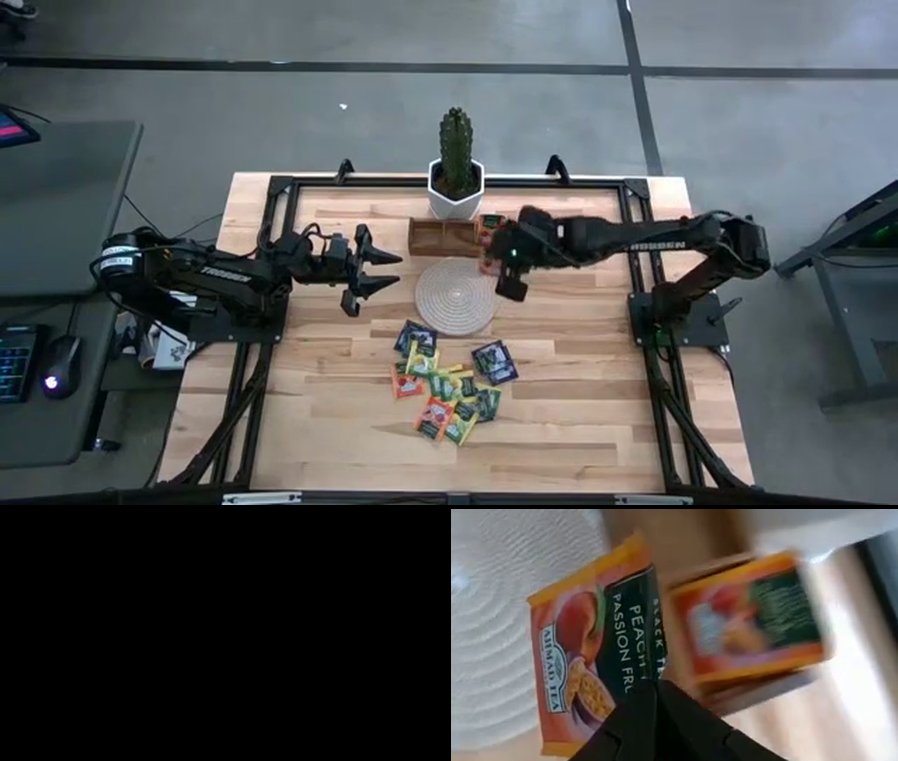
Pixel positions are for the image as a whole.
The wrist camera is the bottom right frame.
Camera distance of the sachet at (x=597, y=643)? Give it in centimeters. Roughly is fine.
13 centimeters.
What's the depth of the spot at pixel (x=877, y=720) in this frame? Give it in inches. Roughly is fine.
12 inches.
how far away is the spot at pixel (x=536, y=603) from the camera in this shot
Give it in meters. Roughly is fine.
0.15 meters.
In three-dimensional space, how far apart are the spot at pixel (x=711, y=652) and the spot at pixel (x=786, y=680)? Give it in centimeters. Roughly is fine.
4 centimeters.
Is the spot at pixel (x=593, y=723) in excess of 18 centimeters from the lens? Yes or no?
No.
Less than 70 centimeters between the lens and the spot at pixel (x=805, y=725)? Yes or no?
Yes.
